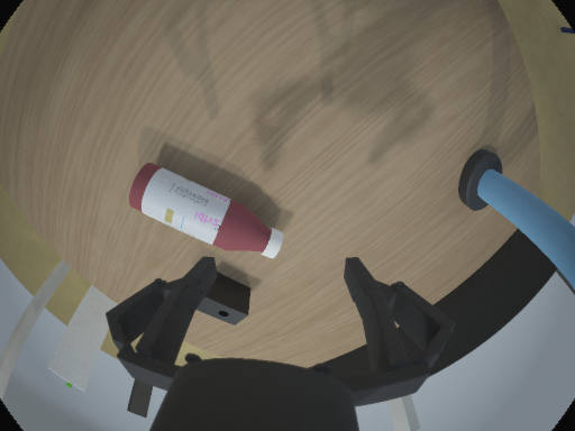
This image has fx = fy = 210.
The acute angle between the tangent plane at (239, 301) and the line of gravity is 0°.
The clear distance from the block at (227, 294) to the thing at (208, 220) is 7.2 cm.
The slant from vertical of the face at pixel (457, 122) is 90°.
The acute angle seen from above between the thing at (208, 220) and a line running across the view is 30°.
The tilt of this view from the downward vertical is 31°.
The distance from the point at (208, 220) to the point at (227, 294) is 12.6 cm.
